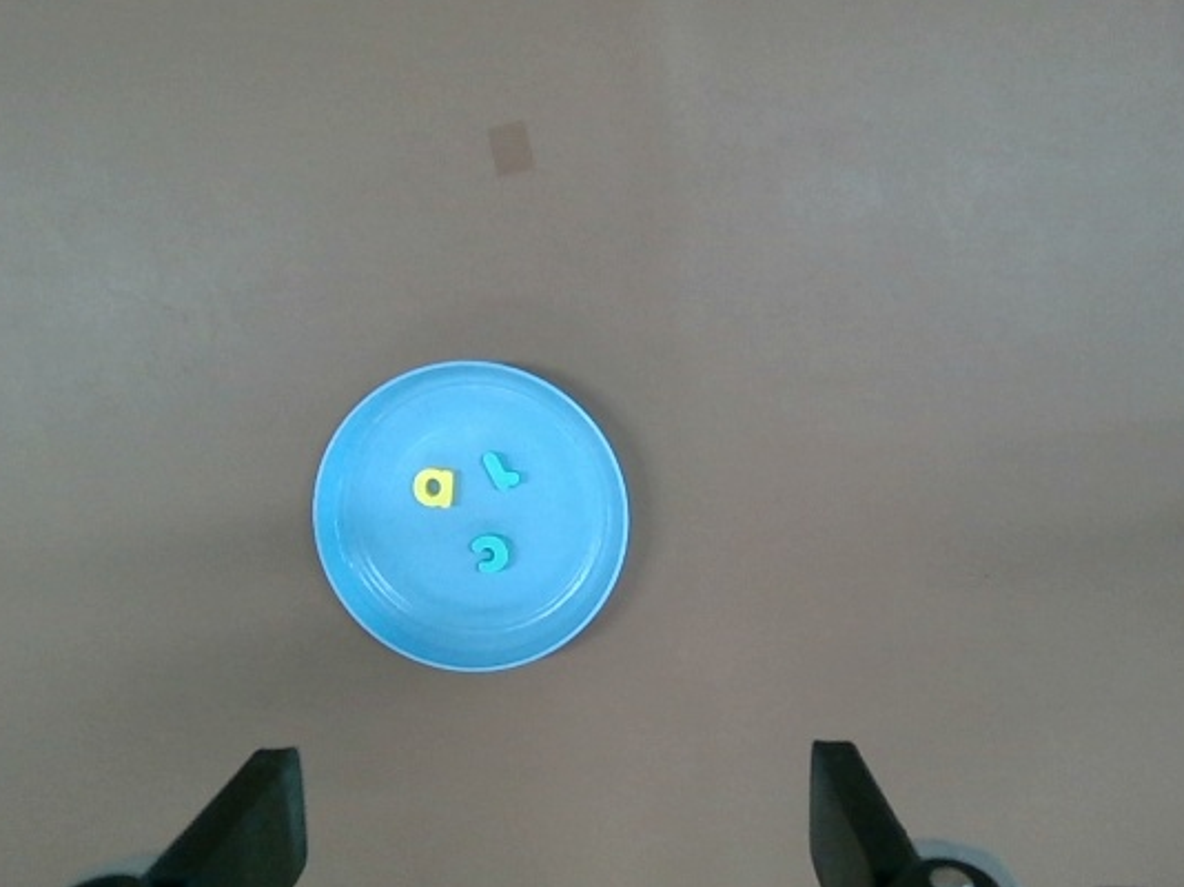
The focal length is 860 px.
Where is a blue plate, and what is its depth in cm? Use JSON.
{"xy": [468, 486], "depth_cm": 55.5}
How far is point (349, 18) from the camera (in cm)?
52.3
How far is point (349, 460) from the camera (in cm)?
54.4
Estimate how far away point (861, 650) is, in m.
0.571
